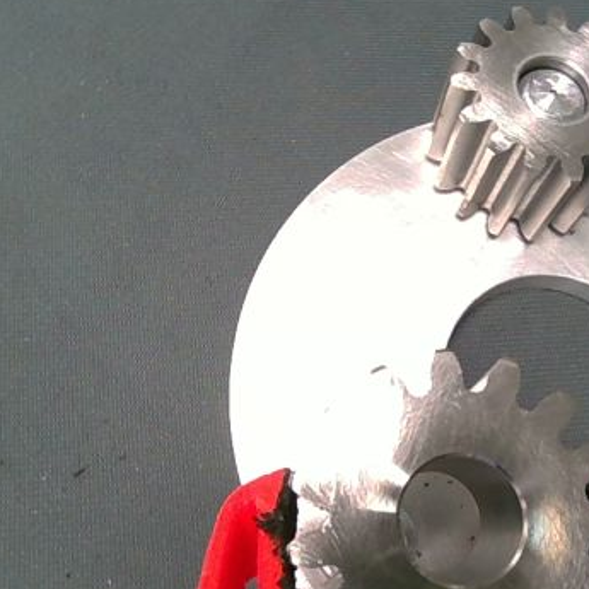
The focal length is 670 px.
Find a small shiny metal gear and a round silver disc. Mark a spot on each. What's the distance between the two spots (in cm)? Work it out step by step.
Small shiny metal gear: pixel (533, 135), depth ≈ 12.8 cm
Round silver disc: pixel (367, 280), depth ≈ 14.3 cm
Difference in the image plane ≈ 4.2 cm
Depth difference = 14.3 - 12.8 = 1.5 cm
Distance = √(difference in the image plane² + depth difference²) = √(4.2² + 1.5²) = 4.5 cm
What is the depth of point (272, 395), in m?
0.13
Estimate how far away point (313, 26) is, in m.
0.17
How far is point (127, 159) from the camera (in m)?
0.15
